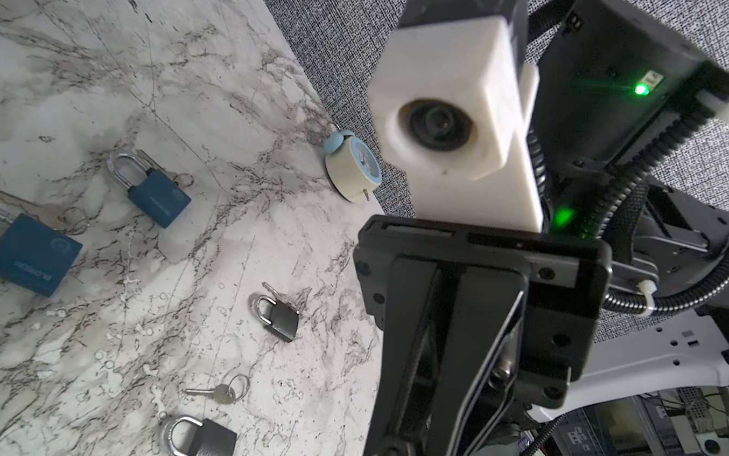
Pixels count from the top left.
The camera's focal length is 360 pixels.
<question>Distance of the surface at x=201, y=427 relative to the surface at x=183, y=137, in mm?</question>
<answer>about 253 mm</answer>
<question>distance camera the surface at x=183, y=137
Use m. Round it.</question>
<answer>about 0.37 m</answer>
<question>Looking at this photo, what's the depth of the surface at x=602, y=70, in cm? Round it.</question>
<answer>about 16 cm</answer>
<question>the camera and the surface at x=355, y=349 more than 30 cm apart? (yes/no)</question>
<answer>yes</answer>
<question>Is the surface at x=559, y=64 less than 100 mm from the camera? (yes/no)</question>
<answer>no</answer>
